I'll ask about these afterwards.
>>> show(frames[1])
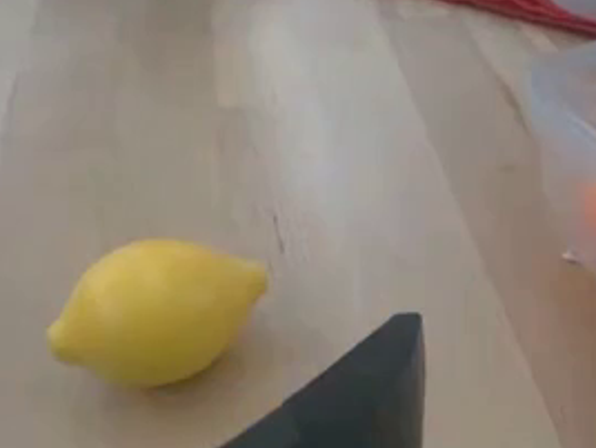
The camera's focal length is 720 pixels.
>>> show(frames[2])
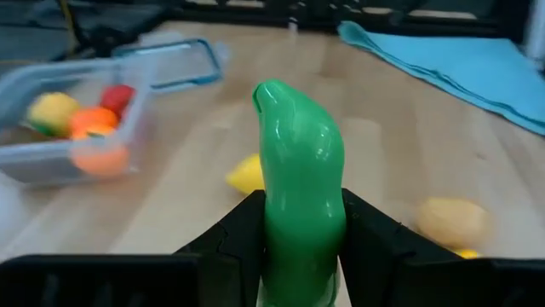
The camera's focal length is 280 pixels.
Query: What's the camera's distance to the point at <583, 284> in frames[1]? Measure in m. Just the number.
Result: 0.257
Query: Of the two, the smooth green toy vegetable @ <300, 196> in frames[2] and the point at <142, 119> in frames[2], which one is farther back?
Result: point at <142, 119> in frames[2]
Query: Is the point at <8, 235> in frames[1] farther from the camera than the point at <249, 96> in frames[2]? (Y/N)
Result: N.
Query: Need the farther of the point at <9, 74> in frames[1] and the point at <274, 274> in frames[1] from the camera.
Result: point at <9, 74> in frames[1]
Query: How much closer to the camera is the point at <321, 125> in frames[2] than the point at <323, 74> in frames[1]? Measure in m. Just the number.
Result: 0.305
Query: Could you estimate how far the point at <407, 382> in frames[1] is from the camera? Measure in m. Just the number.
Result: 0.086
